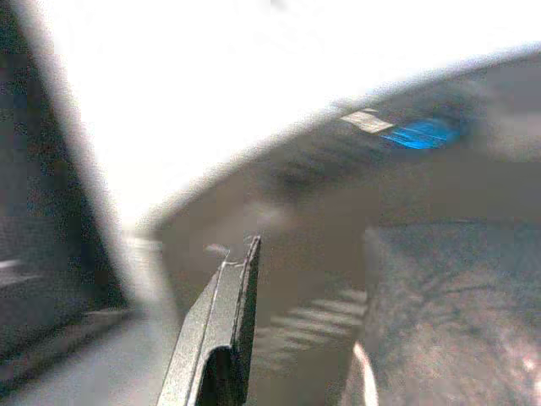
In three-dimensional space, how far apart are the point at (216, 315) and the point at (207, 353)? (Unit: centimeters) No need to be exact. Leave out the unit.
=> 1
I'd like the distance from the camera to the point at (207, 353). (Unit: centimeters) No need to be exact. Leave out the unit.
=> 7
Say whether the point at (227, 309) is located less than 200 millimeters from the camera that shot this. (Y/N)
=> Y
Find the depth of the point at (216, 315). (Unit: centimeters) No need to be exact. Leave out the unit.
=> 8
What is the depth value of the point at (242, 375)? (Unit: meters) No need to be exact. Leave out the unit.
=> 0.08
